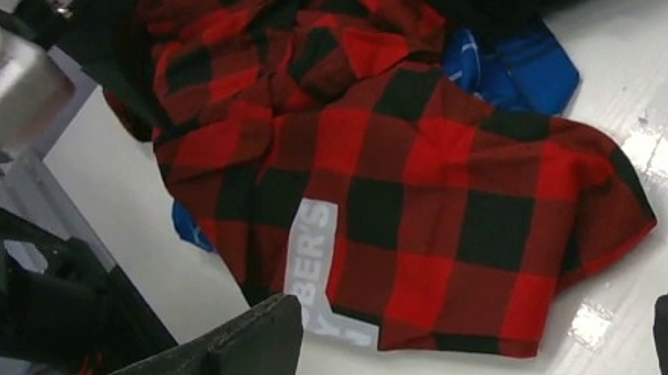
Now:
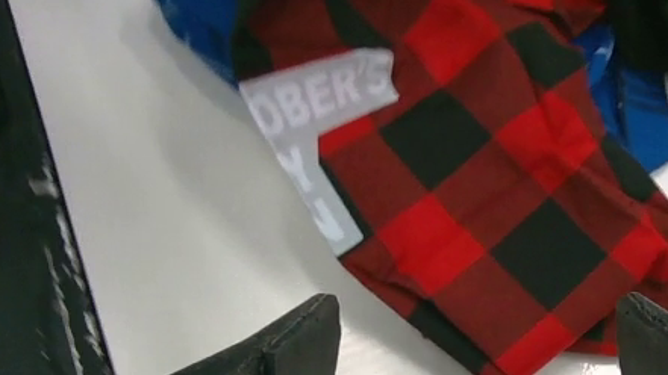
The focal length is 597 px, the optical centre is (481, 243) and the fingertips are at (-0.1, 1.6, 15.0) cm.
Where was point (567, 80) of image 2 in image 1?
[431, 100]
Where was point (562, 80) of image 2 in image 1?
[427, 103]
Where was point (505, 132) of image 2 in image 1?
[407, 173]
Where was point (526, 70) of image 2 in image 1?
[400, 118]
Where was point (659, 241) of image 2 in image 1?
[569, 156]
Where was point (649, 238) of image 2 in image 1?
[556, 161]
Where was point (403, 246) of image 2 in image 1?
[405, 307]
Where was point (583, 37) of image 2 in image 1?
[447, 48]
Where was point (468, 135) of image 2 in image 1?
[391, 193]
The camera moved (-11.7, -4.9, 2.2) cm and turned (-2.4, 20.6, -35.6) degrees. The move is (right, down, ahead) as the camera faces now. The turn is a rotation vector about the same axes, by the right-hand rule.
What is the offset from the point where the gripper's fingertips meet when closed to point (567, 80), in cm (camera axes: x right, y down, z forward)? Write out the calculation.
Same point in image 1: (431, 100)
Lens distortion: small
Without the rotation = (431, 100) rotated by (2.4, -20.6, 35.6) degrees = (325, -7)
Shift in x = 325 - 567 = -242 px
Pixels from centre = 325 - 481 = -156 px
Depth = (focal length · move right - pixels from centre · move ahead) / shift = (597 · (-11.7) - (-156) · 2.2) / (-242) = (-6984.9 - (-343.2)) / (-242) = -6641.7 / (-242) = 27.4 cm
Right of the camera = (x - centre x) · depth / focal length = (567 - 481) · 27.4 / 597 = 3.9 cm
Down from the camera = (y - centre y) · depth / focal length = (80 - 243) · 27.4 / 597 = -7.5 cm
Offset = (right, down, depth) - fingertips = (3.9, -7.5, 27.4) - (-0.1, 1.6, 15.0) = (4.0, -9.1, 12.4) cm
Between the fingers? no
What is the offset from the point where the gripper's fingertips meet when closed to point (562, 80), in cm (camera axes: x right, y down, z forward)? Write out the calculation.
Same point in image 1: (427, 103)
Lens distortion: small
Without the rotation = (427, 103) rotated by (2.4, -20.6, 35.6) degrees = (319, -8)
Shift in x = 319 - 562 = -243 px
Pixels from centre = 319 - 481 = -162 px
Depth = (focal length · move right - pixels from centre · move ahead) / shift = (597 · (-11.7) - (-162) · 2.2) / (-243) = (-6984.9 - (-356.4)) / (-243) = -6628.5 / (-243) = 27.3 cm
Right of the camera = (x - centre x) · depth / focal length = (562 - 481) · 27.3 / 597 = 3.7 cm
Down from the camera = (y - centre y) · depth / focal length = (80 - 243) · 27.3 / 597 = -7.5 cm
Offset = (right, down, depth) - fingertips = (3.7, -7.5, 27.3) - (-0.1, 1.6, 15.0) = (3.8, -9.1, 12.3) cm
Between the fingers? no
